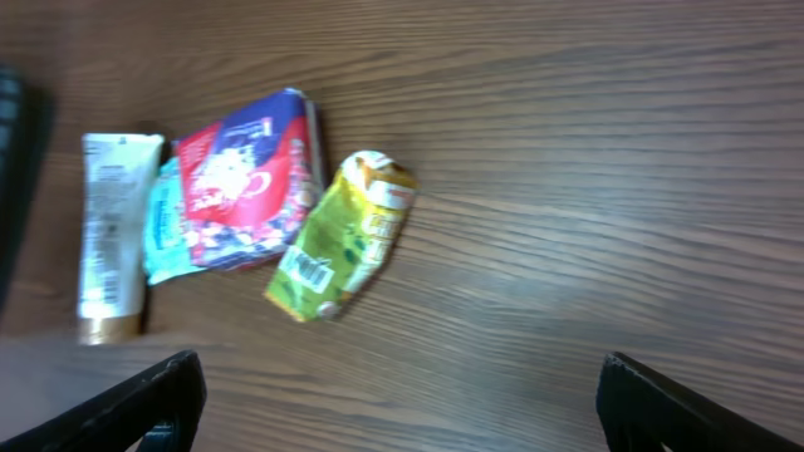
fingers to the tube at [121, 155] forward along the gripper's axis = 13.1 inches
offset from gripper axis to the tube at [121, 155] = 11.3 inches to the left; 1.4 inches down
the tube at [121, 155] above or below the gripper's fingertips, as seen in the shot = above
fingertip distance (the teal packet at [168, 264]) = 13.8 inches
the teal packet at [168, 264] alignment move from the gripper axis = 8.4 inches to the left; 4.6 inches down
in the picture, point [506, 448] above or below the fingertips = below
